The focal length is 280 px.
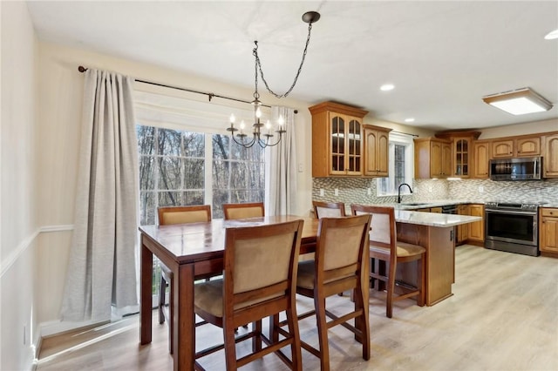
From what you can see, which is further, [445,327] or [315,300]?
[445,327]

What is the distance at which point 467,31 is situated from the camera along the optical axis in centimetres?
213

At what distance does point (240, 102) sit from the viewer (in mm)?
3391

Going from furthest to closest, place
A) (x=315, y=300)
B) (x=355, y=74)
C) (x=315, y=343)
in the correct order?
(x=355, y=74)
(x=315, y=343)
(x=315, y=300)

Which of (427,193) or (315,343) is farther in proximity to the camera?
(427,193)

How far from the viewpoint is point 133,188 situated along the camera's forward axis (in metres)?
2.61

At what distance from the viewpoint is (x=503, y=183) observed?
5.62m

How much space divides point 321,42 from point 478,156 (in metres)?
5.04

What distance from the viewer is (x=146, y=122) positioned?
2834mm

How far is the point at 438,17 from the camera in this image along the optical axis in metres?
1.96

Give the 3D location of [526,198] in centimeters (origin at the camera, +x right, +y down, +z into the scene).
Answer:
(471, 26, 538)

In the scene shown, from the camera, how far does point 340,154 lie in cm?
403

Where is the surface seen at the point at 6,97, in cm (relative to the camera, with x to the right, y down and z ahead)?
(-132, -43, 137)

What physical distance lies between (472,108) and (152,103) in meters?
4.46

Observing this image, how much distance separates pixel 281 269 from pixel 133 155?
73.6 inches

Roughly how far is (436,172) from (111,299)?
568 cm

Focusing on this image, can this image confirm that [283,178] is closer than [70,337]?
No

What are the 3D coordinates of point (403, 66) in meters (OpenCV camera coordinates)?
(1.23, -1.18, 2.79)

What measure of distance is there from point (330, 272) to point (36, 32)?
2841 millimetres

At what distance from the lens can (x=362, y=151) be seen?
4.31 metres

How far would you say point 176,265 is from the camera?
56.2 inches

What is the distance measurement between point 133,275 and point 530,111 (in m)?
5.63

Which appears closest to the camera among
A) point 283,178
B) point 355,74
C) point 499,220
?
point 355,74
